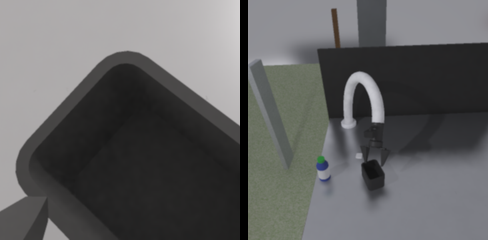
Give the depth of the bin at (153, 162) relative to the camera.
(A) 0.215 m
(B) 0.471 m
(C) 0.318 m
A
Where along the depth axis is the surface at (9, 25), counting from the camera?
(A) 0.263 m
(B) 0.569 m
A
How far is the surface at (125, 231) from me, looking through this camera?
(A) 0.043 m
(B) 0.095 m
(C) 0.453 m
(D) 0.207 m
D
